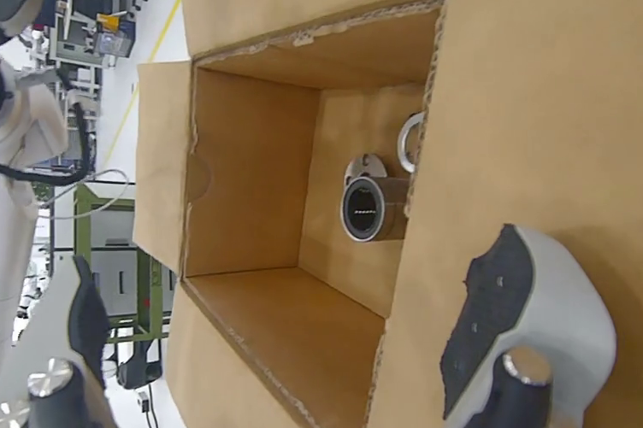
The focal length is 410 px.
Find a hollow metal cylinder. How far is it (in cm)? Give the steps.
Location: (371, 210)
Edge pixels: (374, 177), (374, 241)
Apparent size = 241 - 177 = 64 px
Real size: about 4.9 cm
Distance = focal length * real size / apparent size = 410 * 4.9 / 64 = 31.4 cm
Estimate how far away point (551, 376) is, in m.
0.07
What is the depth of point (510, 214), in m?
0.13
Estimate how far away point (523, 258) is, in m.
0.08
